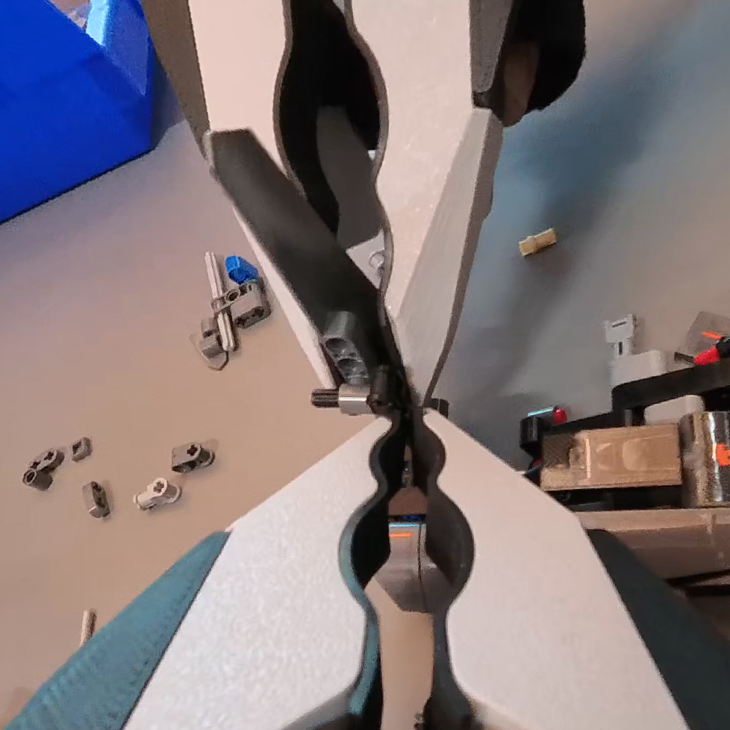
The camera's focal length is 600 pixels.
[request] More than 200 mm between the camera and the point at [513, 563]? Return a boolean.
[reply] false
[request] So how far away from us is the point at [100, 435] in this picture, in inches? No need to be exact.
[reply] about 10 in
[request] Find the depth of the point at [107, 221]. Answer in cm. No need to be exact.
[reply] about 34 cm
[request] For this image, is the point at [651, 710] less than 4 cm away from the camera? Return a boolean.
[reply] false
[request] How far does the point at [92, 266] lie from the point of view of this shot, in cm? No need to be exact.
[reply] about 33 cm
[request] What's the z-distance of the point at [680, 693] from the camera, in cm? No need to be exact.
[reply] about 6 cm
